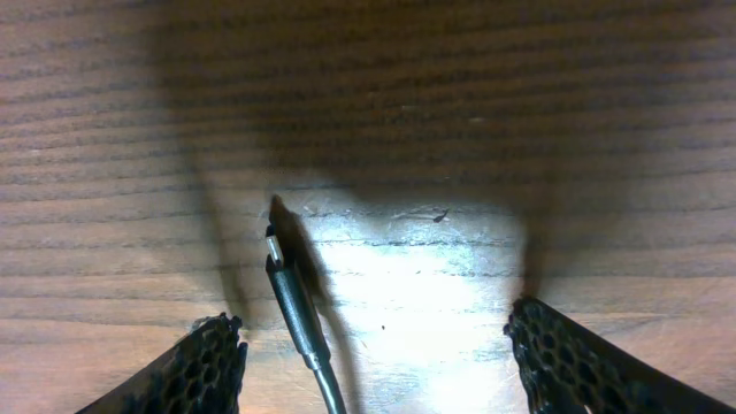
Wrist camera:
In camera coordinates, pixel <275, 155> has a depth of 3.0 in.
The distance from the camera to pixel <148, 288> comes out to 3.9 in.
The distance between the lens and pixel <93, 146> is 3.1 in.
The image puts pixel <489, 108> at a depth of 2.7 in.
